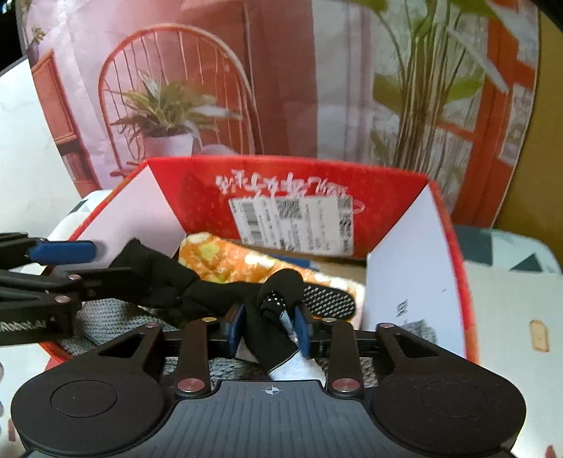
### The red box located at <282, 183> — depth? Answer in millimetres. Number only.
253

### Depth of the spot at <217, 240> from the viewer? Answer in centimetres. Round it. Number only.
24

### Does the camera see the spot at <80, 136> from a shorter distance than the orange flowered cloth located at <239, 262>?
no

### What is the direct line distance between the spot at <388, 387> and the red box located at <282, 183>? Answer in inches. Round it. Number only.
9

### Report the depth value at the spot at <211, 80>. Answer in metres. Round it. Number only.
0.41

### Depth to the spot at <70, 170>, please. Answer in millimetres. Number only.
693

